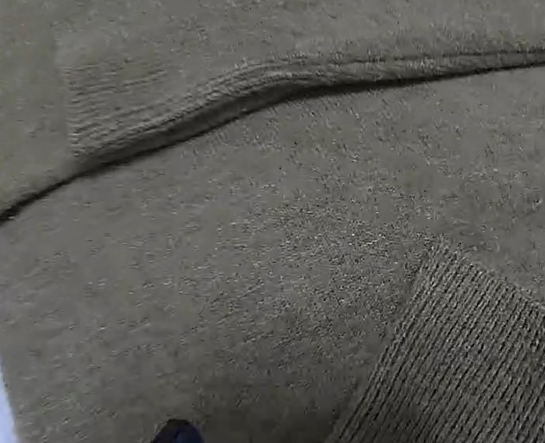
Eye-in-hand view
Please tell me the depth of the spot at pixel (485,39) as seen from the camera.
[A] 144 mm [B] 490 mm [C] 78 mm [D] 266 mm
[A]
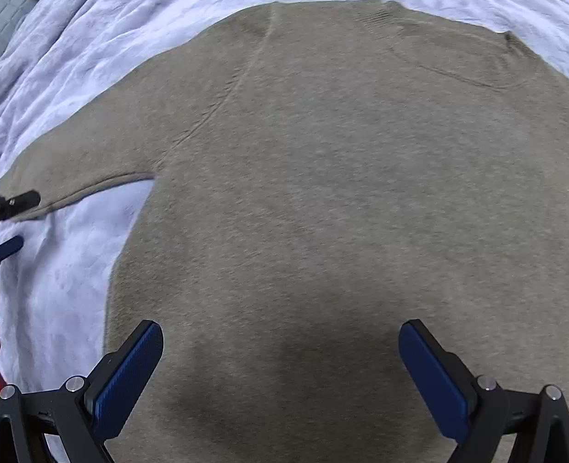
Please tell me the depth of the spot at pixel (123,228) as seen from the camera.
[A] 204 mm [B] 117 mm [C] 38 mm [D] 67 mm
[A]
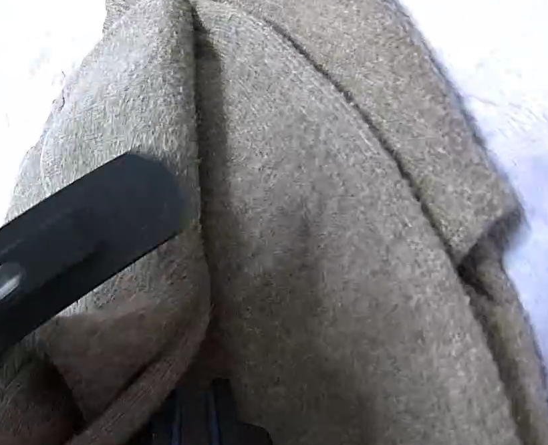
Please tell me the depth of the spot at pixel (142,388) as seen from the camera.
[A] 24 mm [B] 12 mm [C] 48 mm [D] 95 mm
[D]
